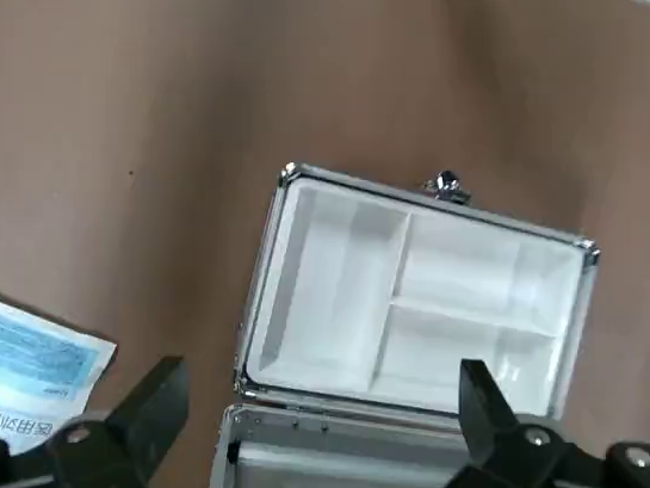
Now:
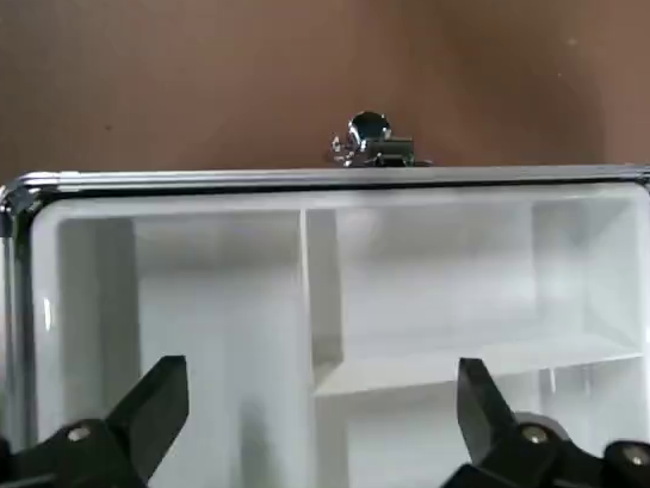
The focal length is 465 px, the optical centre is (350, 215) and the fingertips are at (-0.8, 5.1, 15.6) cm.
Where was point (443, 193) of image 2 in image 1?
[479, 224]
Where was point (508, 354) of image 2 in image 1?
[486, 317]
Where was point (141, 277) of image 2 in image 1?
[312, 220]
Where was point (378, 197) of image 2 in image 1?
[448, 217]
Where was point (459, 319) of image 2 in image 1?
[464, 293]
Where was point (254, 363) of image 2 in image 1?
[353, 283]
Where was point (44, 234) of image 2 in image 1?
[294, 190]
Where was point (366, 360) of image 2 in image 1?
[414, 298]
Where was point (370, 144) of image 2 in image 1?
[449, 190]
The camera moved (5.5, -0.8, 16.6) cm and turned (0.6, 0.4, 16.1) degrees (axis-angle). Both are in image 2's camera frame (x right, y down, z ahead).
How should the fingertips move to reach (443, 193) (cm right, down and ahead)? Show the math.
Match in image 1: (479, 224)
Lens distortion: small, but the parallax is too slight for a reliable depth
Depth by eye ≈ 17.2 cm
Right of the camera = (x − centre x) × depth / focal length = (443 − 350) × 17.2 / 465 = 3.4 cm
Down from the camera = (y − centre y) × depth / focal length = (193 − 215) × 17.2 / 465 = -0.8 cm
Offset = (right, down, depth) − fingertips = (3.4, -0.8, 17.2) − (-0.8, 5.1, 15.6) = (4.2, -5.9, 1.6) cm
Would the fingertips close on that exact spot? no
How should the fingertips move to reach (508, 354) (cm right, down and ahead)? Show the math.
Match in image 1: (486, 317)
Lens distortion: small
With the camera's turn undone = (486, 317) rotated by (-0.6, -0.4, -16.1) degrees = (506, 281)
Parallax in y = 281 − 354 = -73 px
Pixels from centre = 281 − 215 = 66 px
Depth = (focal length × move down − pixels from centre × move ahead) / parallax = (465 × (-0.8) − 66 × 16.6) / (-73) = (-372 − 1095.6) / (-73) = -1467.6 / (-73) = 20.1 cm
Right of the camera = (x − centre x) × depth / focal length = (508 − 350) × 20.1 / 465 = 6.8 cm
Down from the camera = (y − centre y) × depth / focal length = (354 − 215) × 20.1 / 465 = 6.0 cm
Offset = (right, down, depth) − fingertips = (6.8, 6.0, 20.1) − (-0.8, 5.1, 15.6) = (7.6, 0.9, 4.5) cm
Would the fingertips close on that exact spot? no
